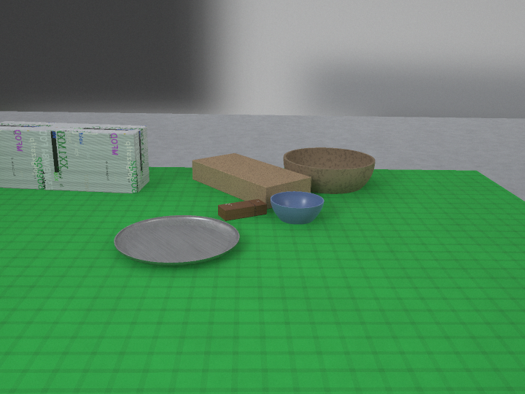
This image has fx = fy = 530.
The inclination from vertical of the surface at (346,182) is 19°.
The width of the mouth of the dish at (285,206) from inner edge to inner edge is 6.7 centimeters.
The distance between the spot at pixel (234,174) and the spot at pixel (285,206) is 14.3 centimeters.
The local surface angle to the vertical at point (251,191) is 0°.
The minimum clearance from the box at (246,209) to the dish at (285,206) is 0.8 centimeters.
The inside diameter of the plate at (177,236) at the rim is 13.8 centimeters.
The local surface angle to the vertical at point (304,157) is 11°.
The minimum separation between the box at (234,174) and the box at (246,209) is 0.6 centimeters.
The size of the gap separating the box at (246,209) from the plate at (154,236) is 2.3 centimeters.
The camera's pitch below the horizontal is 18°.
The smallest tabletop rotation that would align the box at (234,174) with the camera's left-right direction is 50°.
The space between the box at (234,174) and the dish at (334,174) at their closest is 0.5 centimeters.
